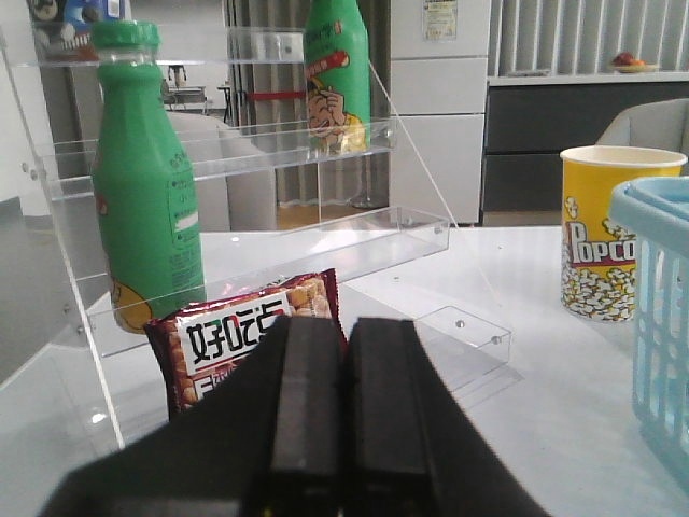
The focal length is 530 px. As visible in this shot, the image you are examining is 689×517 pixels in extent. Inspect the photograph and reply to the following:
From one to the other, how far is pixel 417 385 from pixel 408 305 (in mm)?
563

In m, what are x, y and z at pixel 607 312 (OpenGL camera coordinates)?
(0.287, -0.086, -0.582)

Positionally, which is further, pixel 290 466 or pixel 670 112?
pixel 670 112

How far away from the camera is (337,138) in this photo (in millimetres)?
515

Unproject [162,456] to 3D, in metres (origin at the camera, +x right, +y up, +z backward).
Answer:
(-0.023, -0.028, -0.066)

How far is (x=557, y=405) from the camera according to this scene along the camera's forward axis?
44.9 cm

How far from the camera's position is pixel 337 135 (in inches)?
20.21

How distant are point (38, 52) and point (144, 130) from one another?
16.0cm

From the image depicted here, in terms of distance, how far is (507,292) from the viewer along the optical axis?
0.671 metres

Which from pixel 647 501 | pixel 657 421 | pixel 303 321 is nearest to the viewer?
pixel 303 321

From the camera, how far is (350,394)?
0.295 feet

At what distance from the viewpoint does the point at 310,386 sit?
0.090 meters

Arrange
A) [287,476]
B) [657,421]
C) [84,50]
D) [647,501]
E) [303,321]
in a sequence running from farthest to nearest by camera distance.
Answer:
1. [84,50]
2. [657,421]
3. [647,501]
4. [303,321]
5. [287,476]

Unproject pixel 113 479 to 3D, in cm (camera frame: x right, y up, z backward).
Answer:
(-2.6, -2.8, -6.1)

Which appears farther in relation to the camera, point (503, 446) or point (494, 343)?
point (494, 343)

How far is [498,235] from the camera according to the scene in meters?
0.891

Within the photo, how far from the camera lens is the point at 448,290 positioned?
0.685 m

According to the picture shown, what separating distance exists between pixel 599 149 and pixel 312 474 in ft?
2.093

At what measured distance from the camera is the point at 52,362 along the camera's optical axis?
1.768 feet

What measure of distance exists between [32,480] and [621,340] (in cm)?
53.9

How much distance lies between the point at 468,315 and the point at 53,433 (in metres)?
0.428

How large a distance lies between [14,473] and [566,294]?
55.8 centimetres

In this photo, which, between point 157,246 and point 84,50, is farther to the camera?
point 84,50
